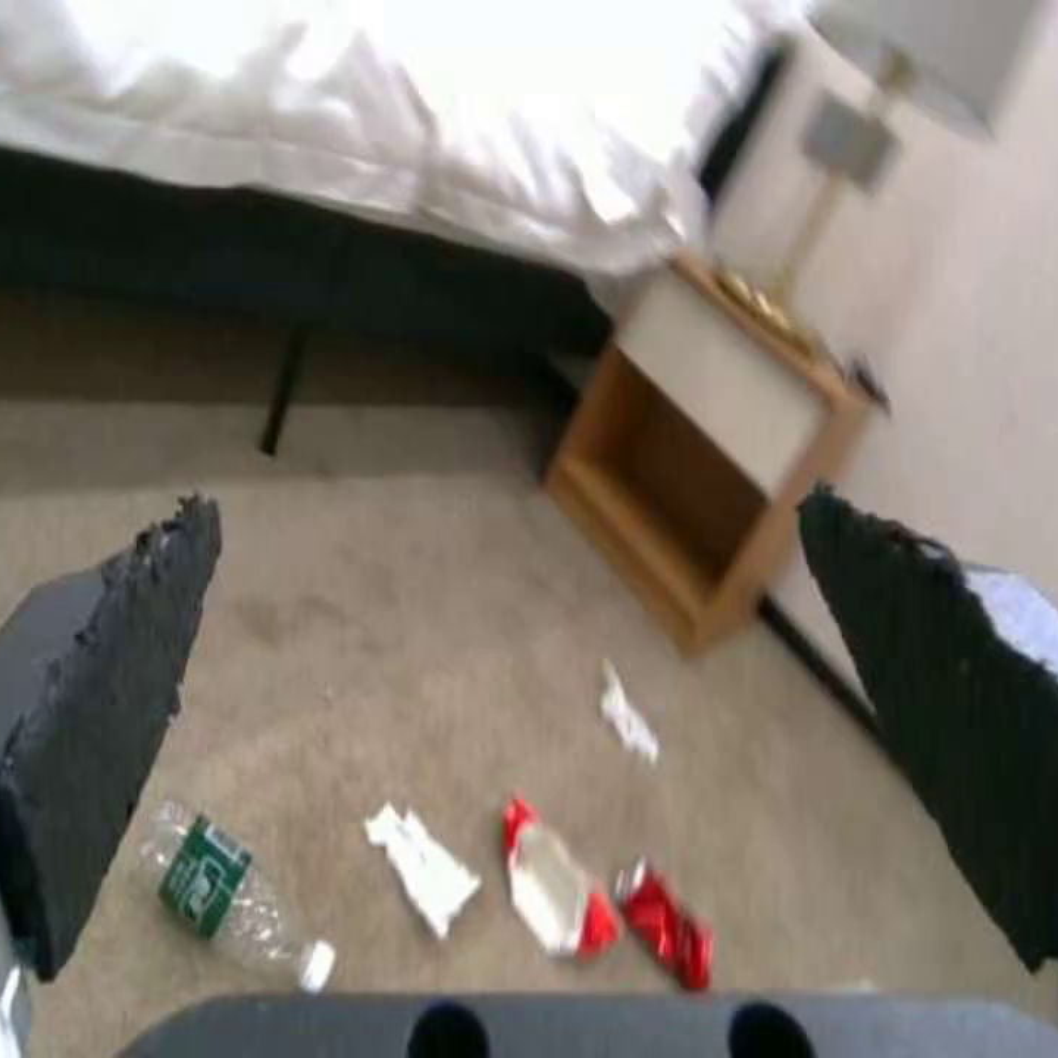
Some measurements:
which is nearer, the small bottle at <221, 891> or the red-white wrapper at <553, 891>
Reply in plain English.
The small bottle is closer.
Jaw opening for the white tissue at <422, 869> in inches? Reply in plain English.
2.3 in, roughly.
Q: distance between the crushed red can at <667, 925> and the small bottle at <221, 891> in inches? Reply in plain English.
They're about 19.7 in apart.
